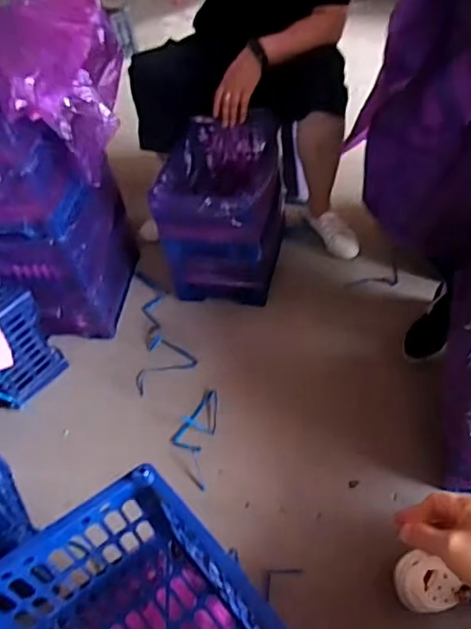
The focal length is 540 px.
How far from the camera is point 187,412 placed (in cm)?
119.3

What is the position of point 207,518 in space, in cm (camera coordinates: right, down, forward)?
(-5.3, 39.4, 101.4)

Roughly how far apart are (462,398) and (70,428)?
0.826 m

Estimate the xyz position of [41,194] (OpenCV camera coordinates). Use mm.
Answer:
(-356, -216, 1122)

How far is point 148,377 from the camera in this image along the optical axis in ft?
4.190

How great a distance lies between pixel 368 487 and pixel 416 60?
718mm

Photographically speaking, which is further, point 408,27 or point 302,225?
point 302,225

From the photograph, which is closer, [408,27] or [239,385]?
[408,27]

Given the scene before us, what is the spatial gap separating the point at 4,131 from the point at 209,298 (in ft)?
1.829

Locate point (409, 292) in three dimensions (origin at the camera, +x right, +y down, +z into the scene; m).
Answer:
(0.440, -0.052, 1.348)

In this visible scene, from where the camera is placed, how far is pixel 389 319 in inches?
51.46

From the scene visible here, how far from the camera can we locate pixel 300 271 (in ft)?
4.865

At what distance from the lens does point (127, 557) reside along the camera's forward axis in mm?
640

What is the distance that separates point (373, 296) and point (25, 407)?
33.78 inches

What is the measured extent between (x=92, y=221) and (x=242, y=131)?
0.426m

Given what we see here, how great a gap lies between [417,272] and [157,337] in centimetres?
69.2

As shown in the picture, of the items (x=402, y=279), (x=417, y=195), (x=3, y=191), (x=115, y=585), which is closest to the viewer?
(x=115, y=585)

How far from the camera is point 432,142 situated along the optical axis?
0.887 metres

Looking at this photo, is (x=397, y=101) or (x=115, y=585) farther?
(x=397, y=101)

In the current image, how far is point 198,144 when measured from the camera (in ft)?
4.638

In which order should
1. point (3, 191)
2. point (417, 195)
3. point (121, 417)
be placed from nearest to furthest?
point (417, 195), point (3, 191), point (121, 417)

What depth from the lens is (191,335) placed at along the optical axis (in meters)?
1.343

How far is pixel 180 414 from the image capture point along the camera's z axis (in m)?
1.192
